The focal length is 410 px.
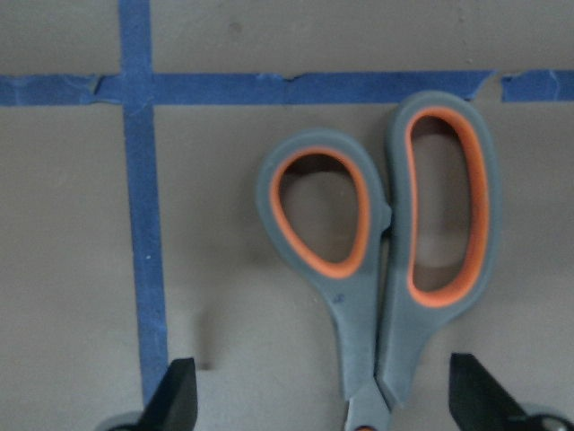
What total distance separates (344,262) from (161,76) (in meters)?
0.09

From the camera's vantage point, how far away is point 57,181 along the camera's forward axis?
0.460 ft

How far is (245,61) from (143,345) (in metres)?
0.10

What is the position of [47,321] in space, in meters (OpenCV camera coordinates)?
(-0.088, 0.039, 0.148)

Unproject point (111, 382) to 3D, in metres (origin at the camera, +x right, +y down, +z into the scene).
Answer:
(-0.066, 0.062, 0.152)

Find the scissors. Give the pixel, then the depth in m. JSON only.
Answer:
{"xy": [358, 301], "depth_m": 0.142}

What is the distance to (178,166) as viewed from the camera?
140 millimetres

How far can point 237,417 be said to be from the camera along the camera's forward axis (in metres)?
0.15

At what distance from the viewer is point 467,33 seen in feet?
0.44

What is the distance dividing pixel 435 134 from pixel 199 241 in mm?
88

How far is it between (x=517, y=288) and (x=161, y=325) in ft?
0.42

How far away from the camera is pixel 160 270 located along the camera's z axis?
145 millimetres

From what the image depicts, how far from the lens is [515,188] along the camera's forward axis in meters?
0.14

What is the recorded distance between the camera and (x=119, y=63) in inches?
5.30

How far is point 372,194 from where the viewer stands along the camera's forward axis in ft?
0.45
